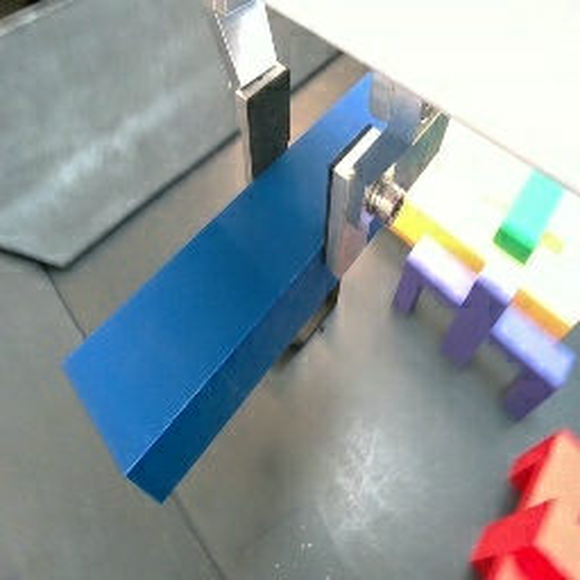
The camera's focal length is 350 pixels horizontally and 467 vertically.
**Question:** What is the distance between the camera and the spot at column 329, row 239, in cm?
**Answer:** 12.3 cm.

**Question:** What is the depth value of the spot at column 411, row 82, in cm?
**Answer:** 6.7 cm.

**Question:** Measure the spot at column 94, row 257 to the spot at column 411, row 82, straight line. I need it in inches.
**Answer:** 18.4 in.

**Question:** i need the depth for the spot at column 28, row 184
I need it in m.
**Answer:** 0.417 m.

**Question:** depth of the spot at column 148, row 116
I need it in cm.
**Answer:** 48.5 cm.

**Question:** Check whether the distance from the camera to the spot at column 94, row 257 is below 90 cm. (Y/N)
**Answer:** Y.

